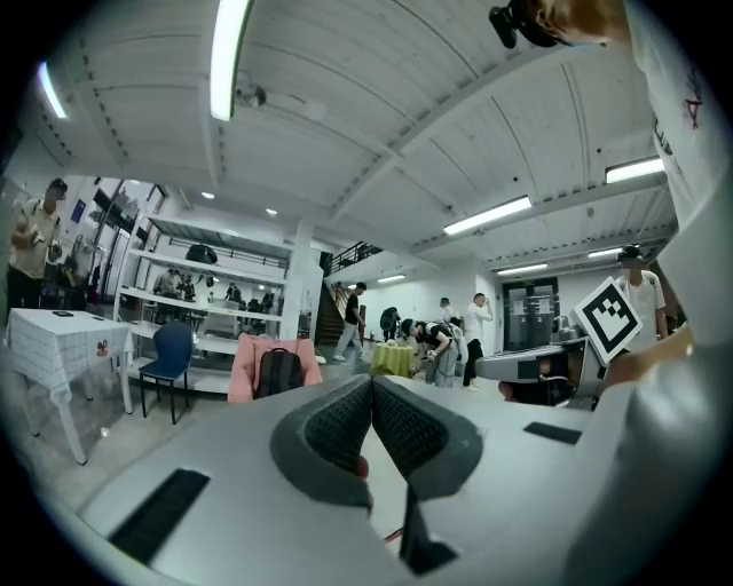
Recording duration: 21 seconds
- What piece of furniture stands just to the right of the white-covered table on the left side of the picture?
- A blue chair
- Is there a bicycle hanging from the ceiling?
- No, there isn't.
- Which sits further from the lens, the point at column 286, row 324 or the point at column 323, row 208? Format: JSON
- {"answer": "point at column 323, row 208"}
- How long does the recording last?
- The recording lasts 21 seconds.
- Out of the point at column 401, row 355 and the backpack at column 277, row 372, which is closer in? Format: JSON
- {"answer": "backpack at column 277, row 372"}
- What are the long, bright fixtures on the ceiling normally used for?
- They are used to light up the room.
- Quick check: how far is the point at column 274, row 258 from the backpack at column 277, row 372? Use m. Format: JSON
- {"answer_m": 1.90}
